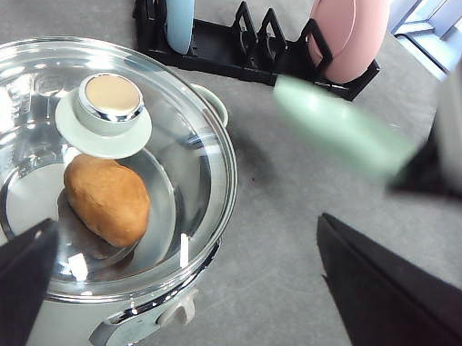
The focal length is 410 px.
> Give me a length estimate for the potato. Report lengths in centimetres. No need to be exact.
9 centimetres
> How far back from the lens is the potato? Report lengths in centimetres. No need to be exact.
35 centimetres
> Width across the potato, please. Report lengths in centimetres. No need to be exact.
6 centimetres
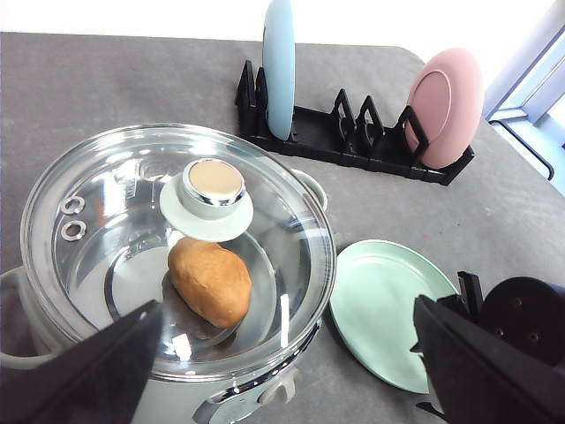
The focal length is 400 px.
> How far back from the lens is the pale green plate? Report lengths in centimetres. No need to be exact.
56 centimetres
